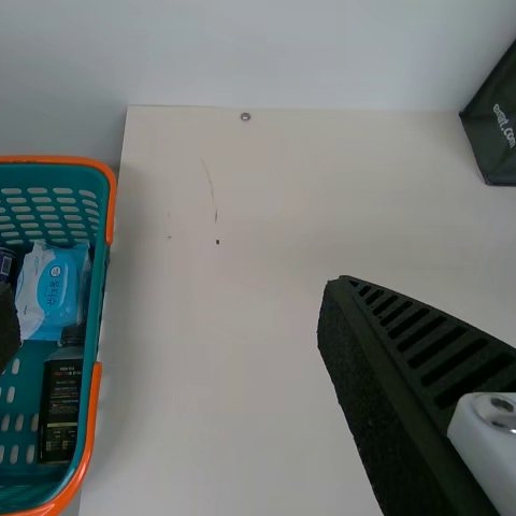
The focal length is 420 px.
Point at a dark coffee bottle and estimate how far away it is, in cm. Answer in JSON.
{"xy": [61, 406], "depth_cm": 48.4}
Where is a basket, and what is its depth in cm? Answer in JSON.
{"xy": [96, 305], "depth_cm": 39.8}
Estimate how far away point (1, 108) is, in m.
0.615
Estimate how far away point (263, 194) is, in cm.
53.8
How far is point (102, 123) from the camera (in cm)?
64.1
